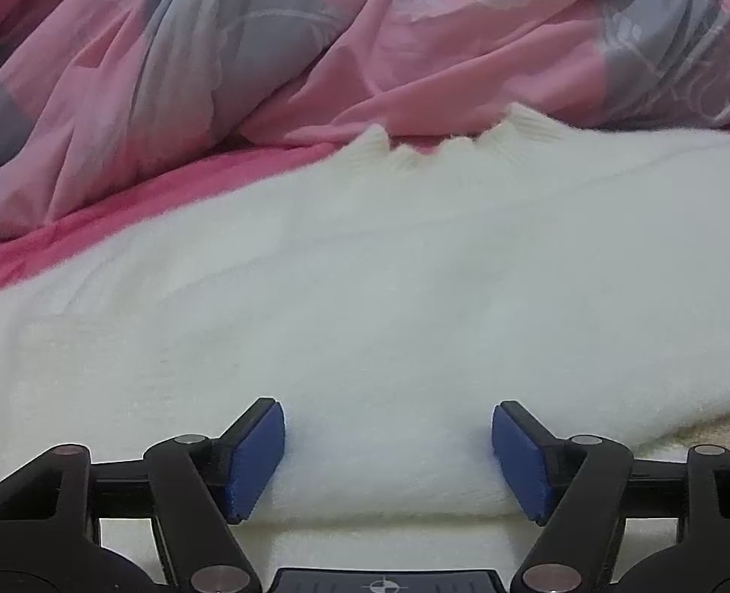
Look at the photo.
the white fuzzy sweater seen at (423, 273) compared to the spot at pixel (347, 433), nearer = the spot at pixel (347, 433)
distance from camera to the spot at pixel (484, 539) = 12.1 centimetres
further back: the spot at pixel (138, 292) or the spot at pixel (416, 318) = the spot at pixel (138, 292)
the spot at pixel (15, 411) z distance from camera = 16.0 centimetres
